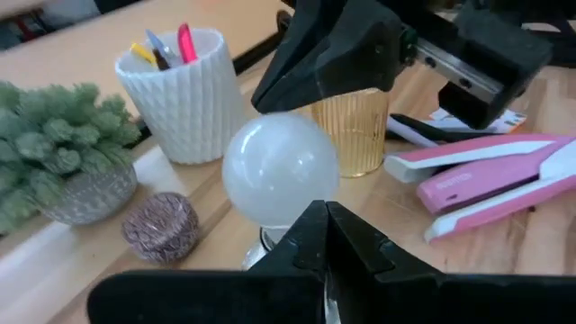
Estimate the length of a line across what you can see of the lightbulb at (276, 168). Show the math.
Actual size ≈ 5.9 cm
Edge pixels: (232, 201), (325, 134)
Size in pixels = √((325 − 232)² + (201 − 134)²) = 115 px
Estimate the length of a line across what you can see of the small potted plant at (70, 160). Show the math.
Actual size ≈ 12.9 cm
Edge pixels: (70, 89), (70, 223)
Size in pixels = 223 − 89 = 134 px
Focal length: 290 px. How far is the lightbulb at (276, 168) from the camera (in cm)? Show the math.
Distance = focal length × actual size / size in pixels = 290 × 5.9 / 115 = 14.9 cm
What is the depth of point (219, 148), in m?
0.34
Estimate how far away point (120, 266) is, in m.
0.27
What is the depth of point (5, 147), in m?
0.22
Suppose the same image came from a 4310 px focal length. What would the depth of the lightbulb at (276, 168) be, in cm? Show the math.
Distance = focal length × actual size / size in pixels = 4310 × 5.9 / 115 = 221.1 cm
